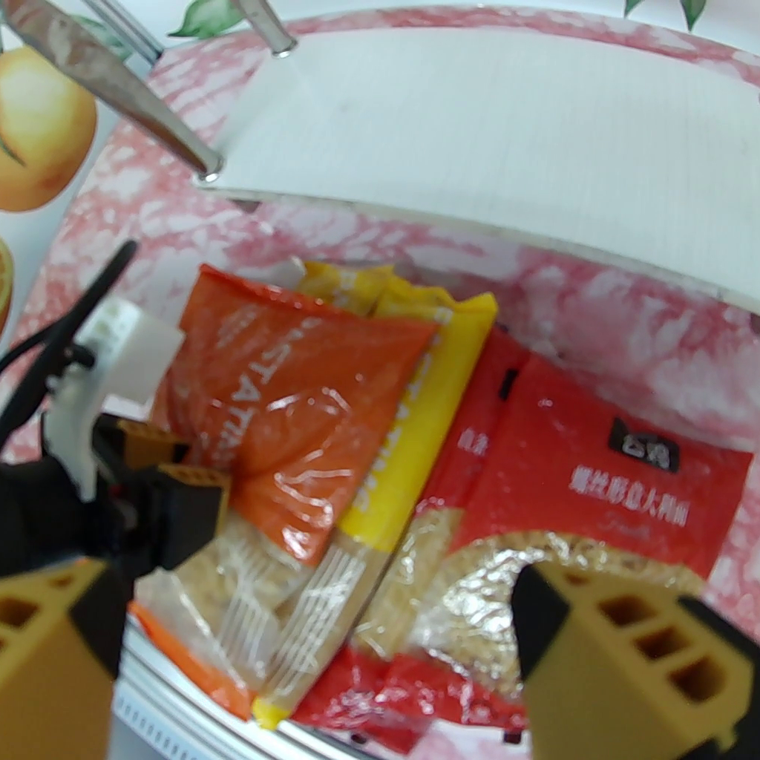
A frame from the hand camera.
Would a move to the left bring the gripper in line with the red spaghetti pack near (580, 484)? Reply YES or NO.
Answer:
NO
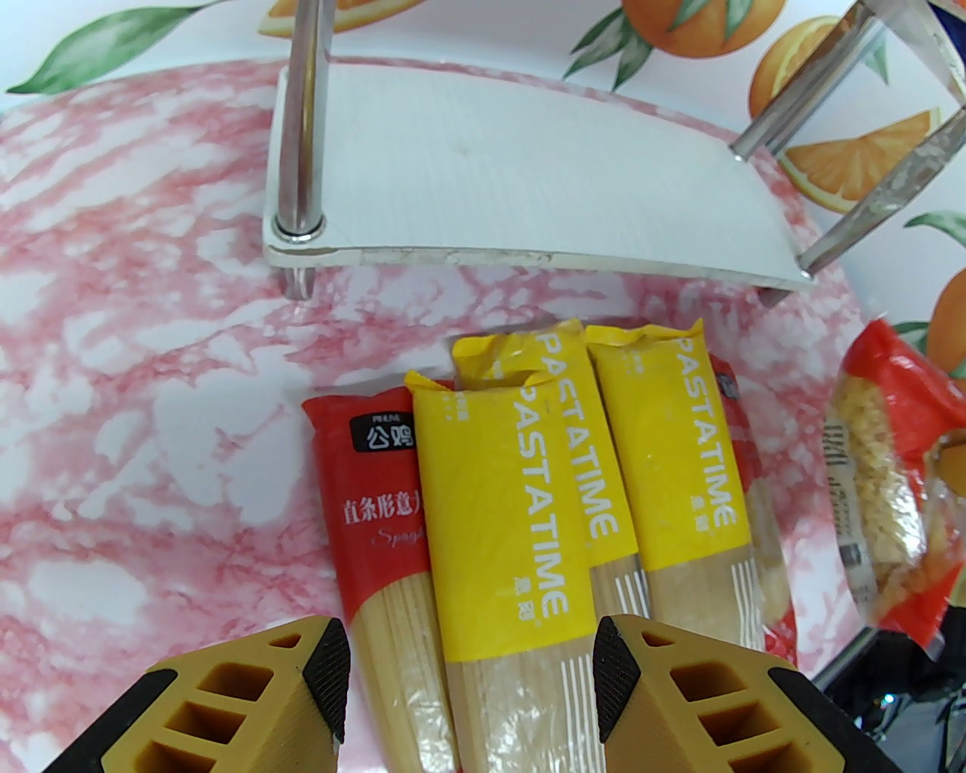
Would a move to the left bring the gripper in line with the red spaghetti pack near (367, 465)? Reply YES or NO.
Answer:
YES
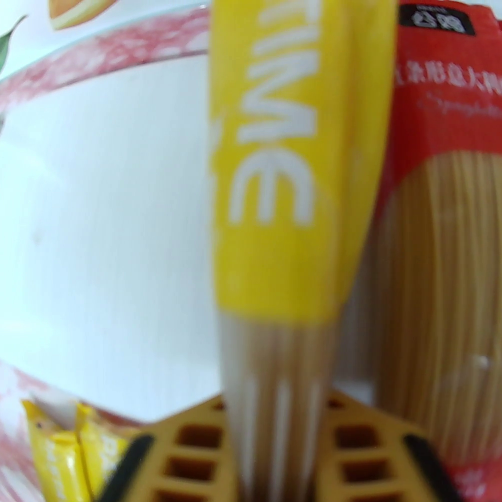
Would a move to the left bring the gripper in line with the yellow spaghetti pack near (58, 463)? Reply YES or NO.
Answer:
YES
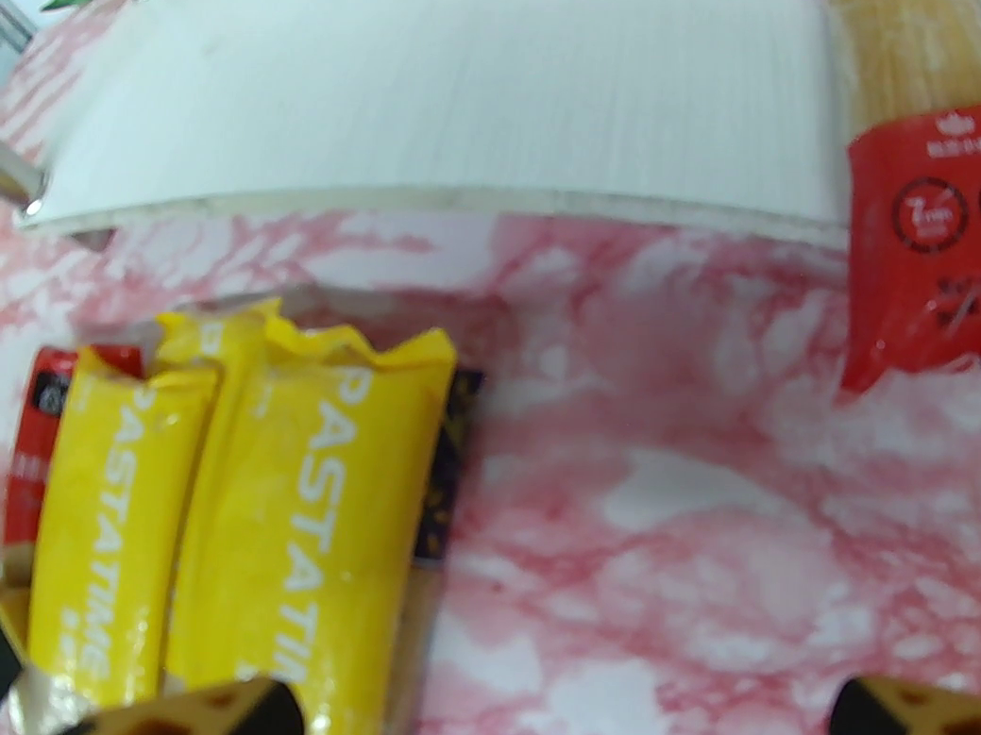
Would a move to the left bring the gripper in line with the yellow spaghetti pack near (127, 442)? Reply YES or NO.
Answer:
YES
